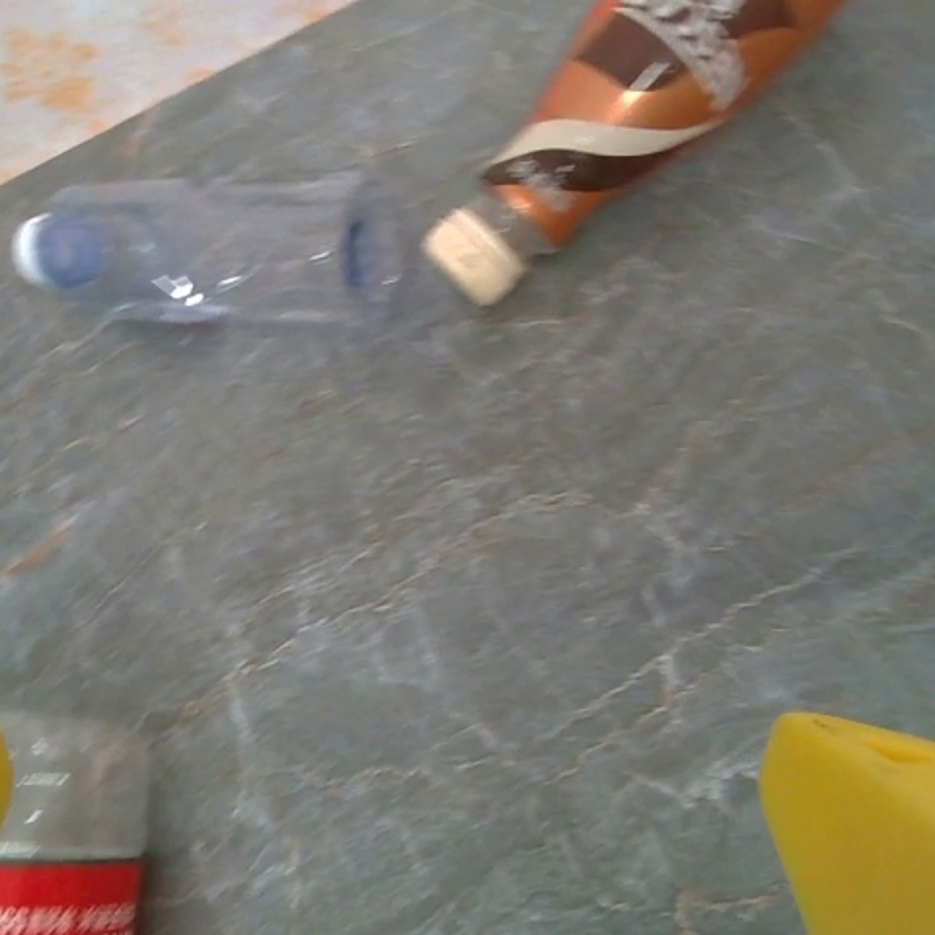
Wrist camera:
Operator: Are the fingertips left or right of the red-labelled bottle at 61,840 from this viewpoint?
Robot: right
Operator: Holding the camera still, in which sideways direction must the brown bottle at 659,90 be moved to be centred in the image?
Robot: left
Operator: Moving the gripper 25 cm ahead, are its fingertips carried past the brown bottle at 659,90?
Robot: yes
